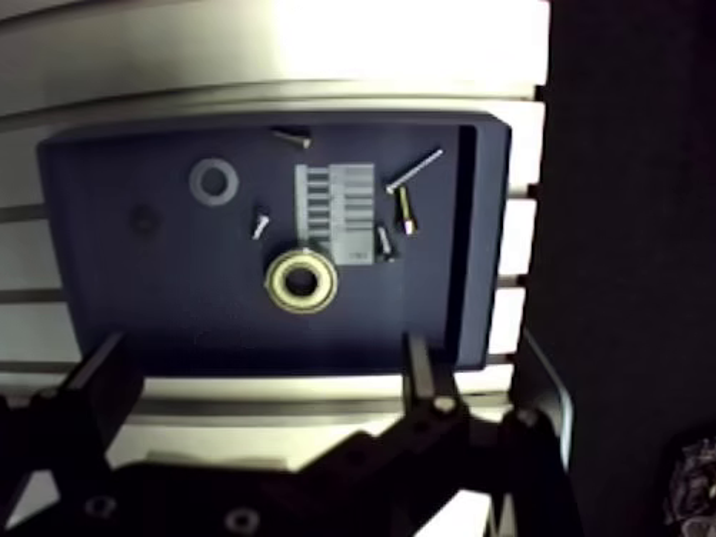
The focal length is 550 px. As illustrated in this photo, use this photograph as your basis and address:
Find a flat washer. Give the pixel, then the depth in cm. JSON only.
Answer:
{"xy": [213, 180], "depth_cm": 24.5}

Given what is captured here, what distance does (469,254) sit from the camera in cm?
24.3

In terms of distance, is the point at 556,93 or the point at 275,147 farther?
the point at 556,93

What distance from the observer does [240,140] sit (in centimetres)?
23.8

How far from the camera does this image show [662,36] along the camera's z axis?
1056 millimetres

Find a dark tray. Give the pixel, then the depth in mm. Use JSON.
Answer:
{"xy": [106, 286], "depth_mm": 263}

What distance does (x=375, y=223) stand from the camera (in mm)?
257

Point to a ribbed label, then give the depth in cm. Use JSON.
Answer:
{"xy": [336, 212], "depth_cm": 25.4}

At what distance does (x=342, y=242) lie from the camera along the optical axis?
0.26 m

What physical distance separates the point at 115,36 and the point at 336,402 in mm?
229

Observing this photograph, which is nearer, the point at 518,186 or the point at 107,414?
the point at 107,414

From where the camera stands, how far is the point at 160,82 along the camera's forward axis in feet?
0.76

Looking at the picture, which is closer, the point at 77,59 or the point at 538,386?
the point at 77,59

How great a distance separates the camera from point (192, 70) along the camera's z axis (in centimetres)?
23.0

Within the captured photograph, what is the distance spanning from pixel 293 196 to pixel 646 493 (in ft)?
6.74

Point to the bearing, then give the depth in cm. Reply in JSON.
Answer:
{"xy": [303, 282], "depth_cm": 26.7}

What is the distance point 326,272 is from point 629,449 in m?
1.75

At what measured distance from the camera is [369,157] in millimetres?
244

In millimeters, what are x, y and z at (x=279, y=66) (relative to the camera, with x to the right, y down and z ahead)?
(-35, -90, 231)

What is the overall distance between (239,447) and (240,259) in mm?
125

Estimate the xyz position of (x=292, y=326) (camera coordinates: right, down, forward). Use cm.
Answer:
(-3.4, 2.9, 27.8)
